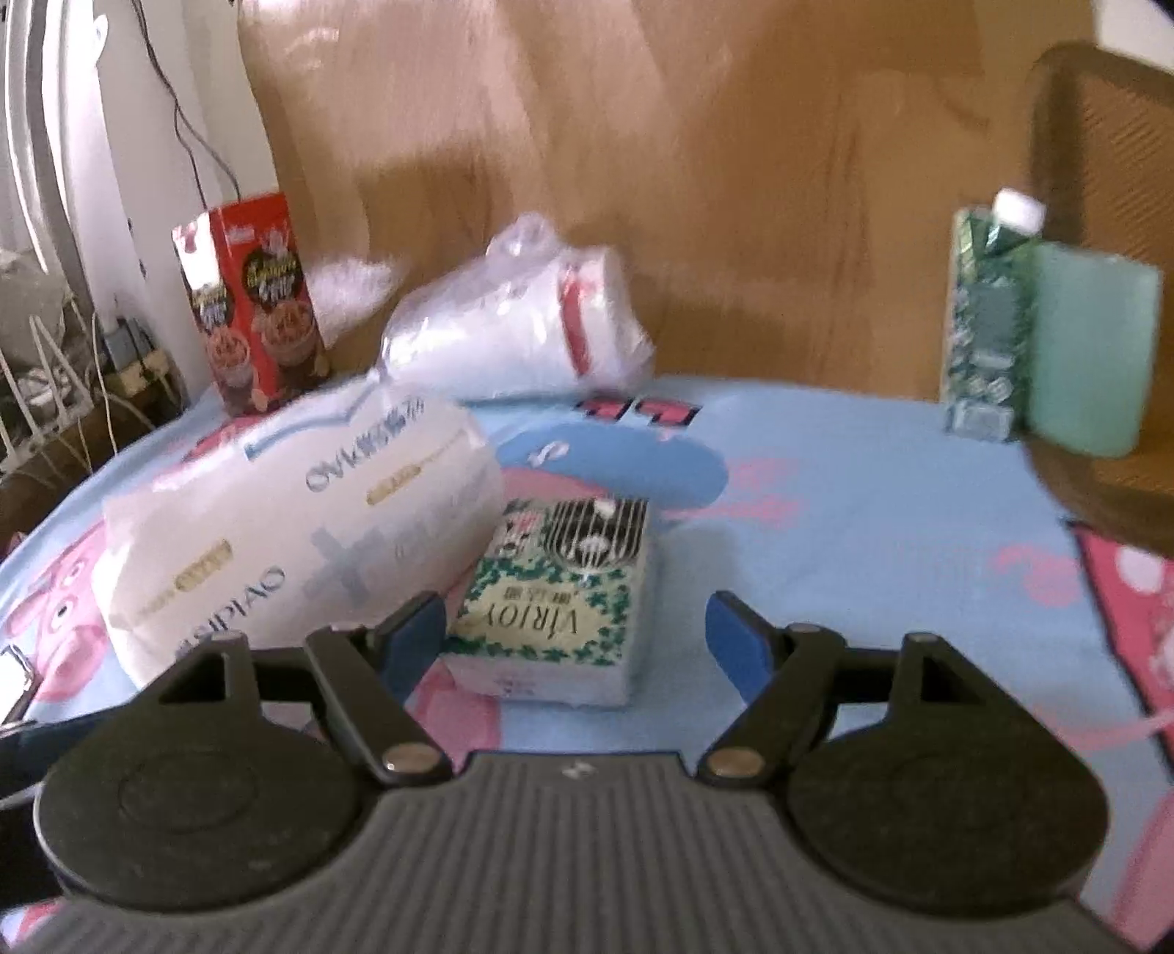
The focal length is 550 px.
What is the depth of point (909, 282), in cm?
27.6
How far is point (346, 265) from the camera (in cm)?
50.0
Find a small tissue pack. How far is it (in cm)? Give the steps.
Location: (555, 599)
Endpoints: (465, 588), (649, 606)
Span in the image = √((649 - 465)² + (606 - 588)²) = 185 px
Physical span ≈ 5.6 cm
Distance from the camera = focal length × physical span / span in the image = 550 × 5.6 / 185 = 16.6 cm
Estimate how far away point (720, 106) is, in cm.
27.2
